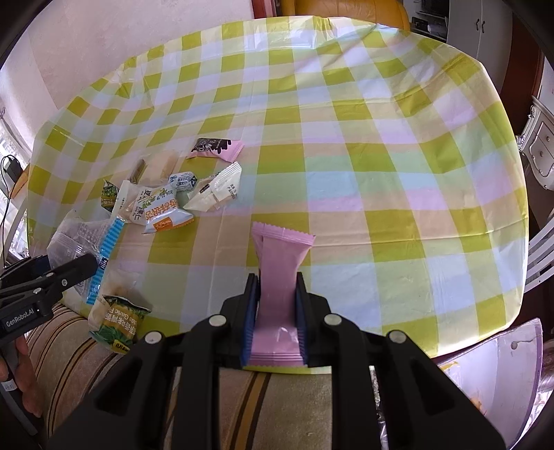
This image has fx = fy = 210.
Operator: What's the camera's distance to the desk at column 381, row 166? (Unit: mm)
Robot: 231 millimetres
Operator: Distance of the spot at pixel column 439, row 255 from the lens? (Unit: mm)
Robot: 165 millimetres
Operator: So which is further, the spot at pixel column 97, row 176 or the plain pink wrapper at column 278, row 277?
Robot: the spot at pixel column 97, row 176
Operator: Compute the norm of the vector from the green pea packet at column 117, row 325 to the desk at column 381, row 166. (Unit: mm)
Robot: 329 millimetres
